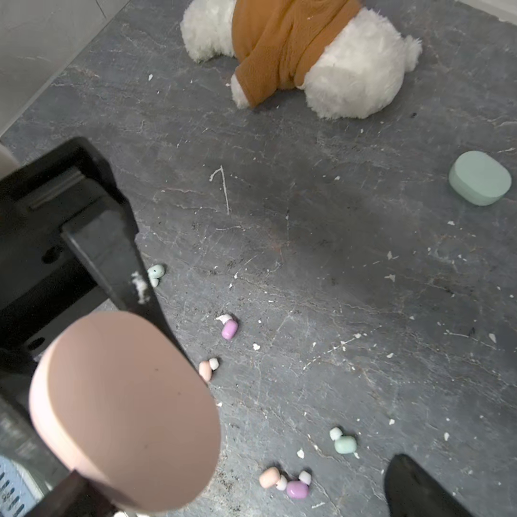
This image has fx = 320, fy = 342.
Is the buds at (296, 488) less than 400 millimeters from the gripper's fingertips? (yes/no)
yes
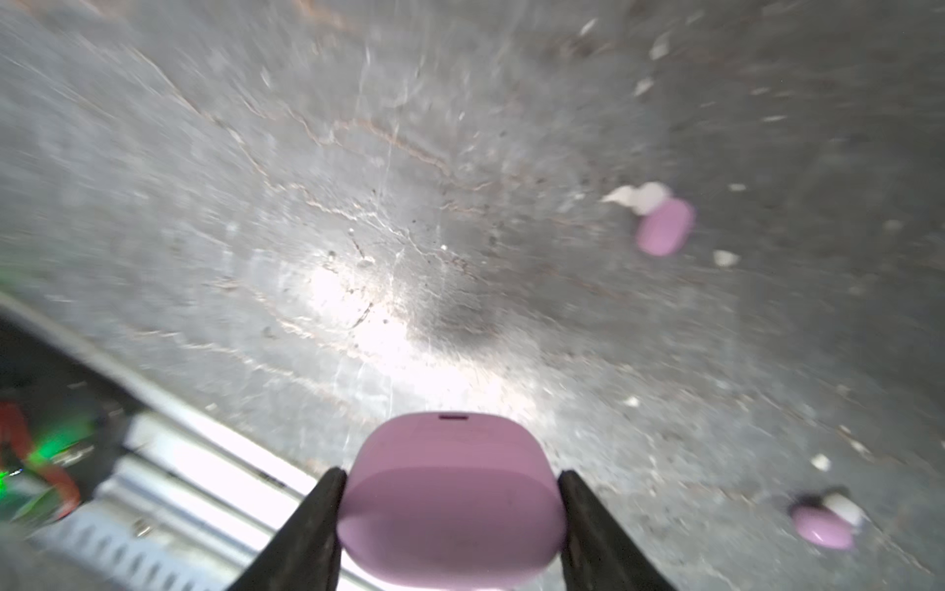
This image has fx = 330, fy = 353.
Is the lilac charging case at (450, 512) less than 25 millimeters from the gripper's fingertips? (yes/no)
yes
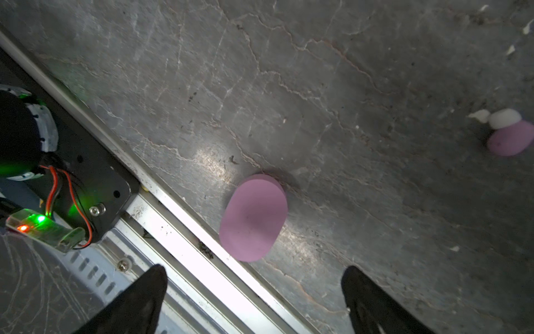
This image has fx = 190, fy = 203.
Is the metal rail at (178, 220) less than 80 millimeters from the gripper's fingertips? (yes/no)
no
